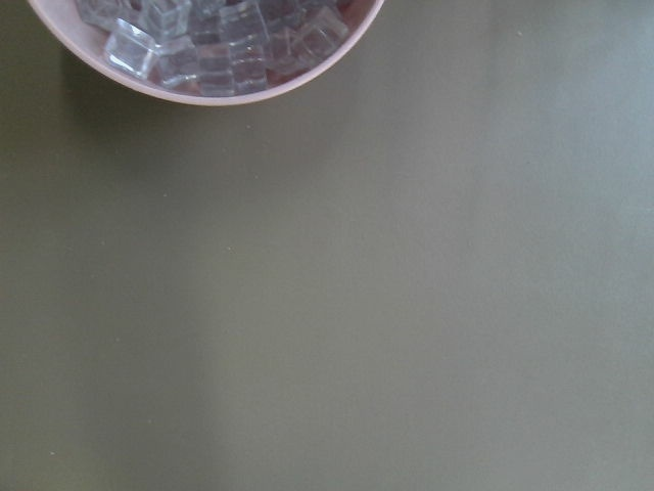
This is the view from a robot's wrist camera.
the spot at pixel (x=278, y=284) distance from lens:
13 in
the spot at pixel (x=606, y=449) distance from lens:
15 in
the spot at pixel (x=161, y=80) distance from lens:
11 in
the spot at pixel (x=501, y=98) distance from lens:
14 in
the spot at pixel (x=16, y=72) distance from lens:
12 in
